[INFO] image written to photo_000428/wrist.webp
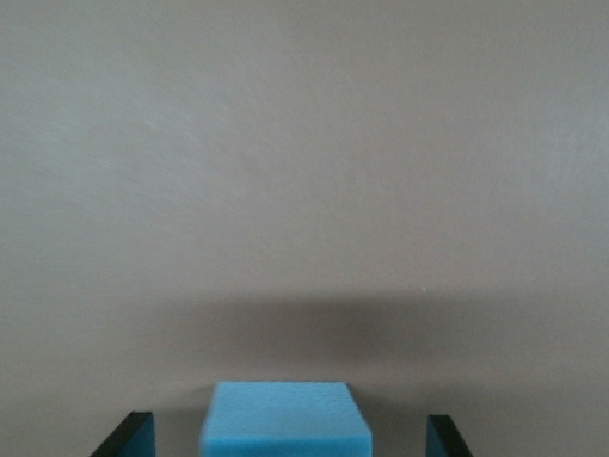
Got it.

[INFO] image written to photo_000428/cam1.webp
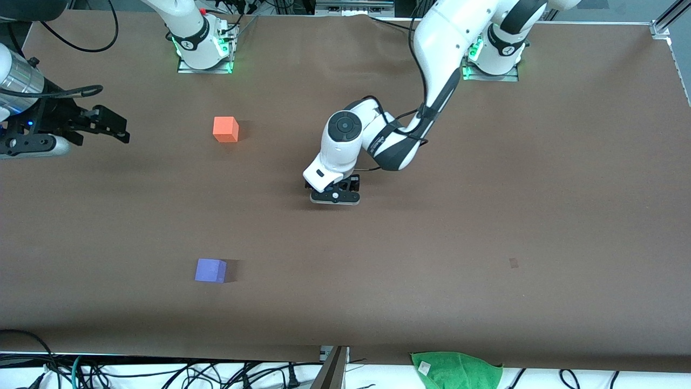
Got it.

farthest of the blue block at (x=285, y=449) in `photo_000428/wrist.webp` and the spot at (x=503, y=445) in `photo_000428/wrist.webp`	the spot at (x=503, y=445) in `photo_000428/wrist.webp`
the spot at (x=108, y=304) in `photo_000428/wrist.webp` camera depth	187 mm
